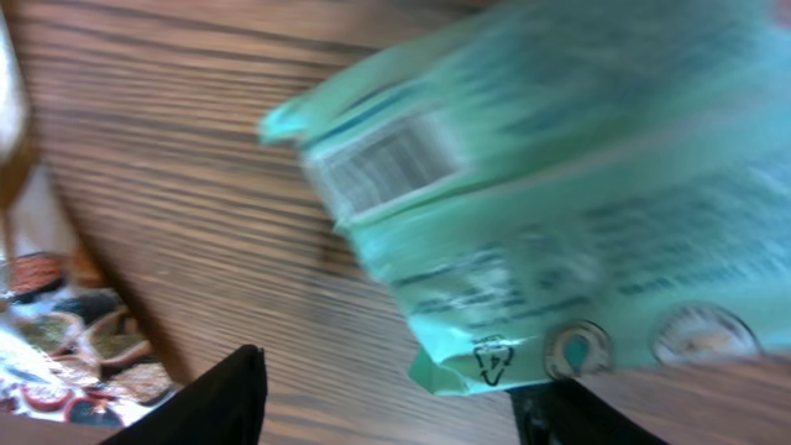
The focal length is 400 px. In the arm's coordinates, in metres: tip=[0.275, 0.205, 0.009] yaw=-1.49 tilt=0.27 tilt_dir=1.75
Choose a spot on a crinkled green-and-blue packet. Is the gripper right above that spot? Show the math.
Crinkled green-and-blue packet: pixel (545, 152)
Going straight down, the gripper lands at: (408, 321)
Offset right in the image ≈ 0.026 m
Offset up in the image ≈ 0.053 m
Image right, in the arm's axes = (cos(yaw), sin(yaw)) = (cos(-1.49), sin(-1.49)) = (0.081, -0.997)
Image up, in the arm's axes = (-sin(yaw), cos(yaw)) = (0.997, 0.081)
Move = offset right * image right + offset up * image up = 0.026 * (0.081, -0.997) + 0.053 * (0.997, 0.081) = (0.055, -0.022) m
New position = tip + move = (0.275, 0.205) + (0.055, -0.022) = (0.330, 0.183) m
Length of the move = sqrt(0.055^2 + (-0.022)^2) = 0.059 m
Lined up (within 0.02 m)? 0.059 >= 0.02, so no
